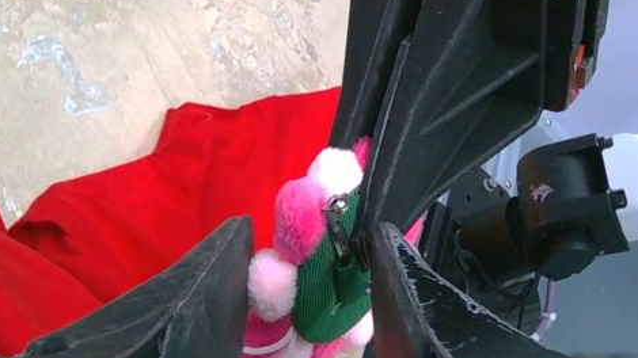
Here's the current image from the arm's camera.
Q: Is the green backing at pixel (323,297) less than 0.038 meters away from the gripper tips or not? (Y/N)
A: Y
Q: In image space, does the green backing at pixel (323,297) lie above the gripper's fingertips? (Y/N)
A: N
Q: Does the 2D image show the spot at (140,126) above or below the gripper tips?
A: above
